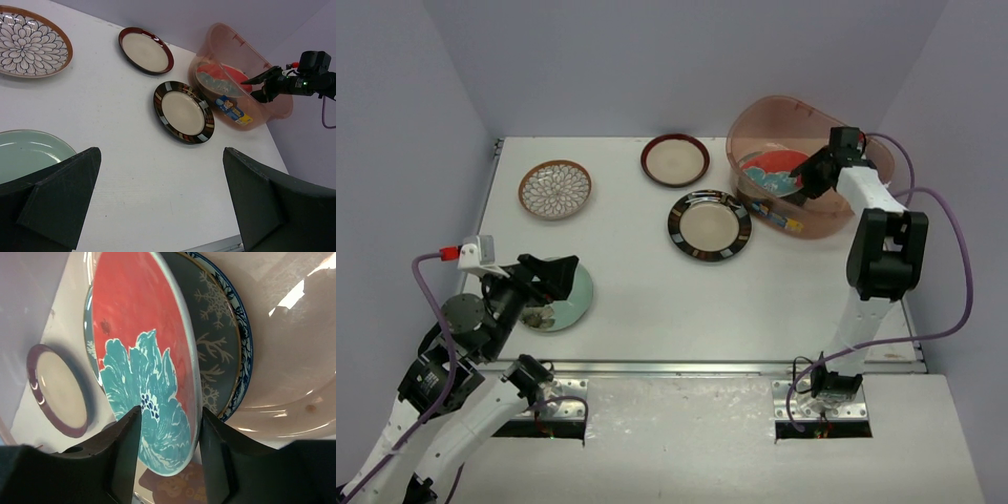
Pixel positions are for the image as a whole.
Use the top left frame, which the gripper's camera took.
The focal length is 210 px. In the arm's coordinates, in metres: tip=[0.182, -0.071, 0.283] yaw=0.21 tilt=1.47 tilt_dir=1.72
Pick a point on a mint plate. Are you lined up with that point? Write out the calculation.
Mint plate: at (26, 152)
Going straight down, the gripper lands at: (83, 216)
Error right in the image ≈ -0.122 m
Error up in the image ≈ 0.095 m
Image right, in the arm's axes = (cos(yaw), sin(yaw)) = (cos(0.21), sin(0.21)) = (0.978, 0.208)
Image up, in the arm's axes = (-sin(yaw), cos(yaw)) = (-0.208, 0.978)
Move = error right × image right + error up × image up = -0.122 × (0.978, 0.208) + 0.095 × (-0.208, 0.978) = (-0.139, 0.068) m
Target = tip + move = (0.182, -0.071) + (-0.139, 0.068) = (0.043, -0.003) m
Length of the move = √((-0.139)² + 0.068²) = 0.155 m
Lined up (within 0.02 m)? 0.155 ≥ 0.02, so no
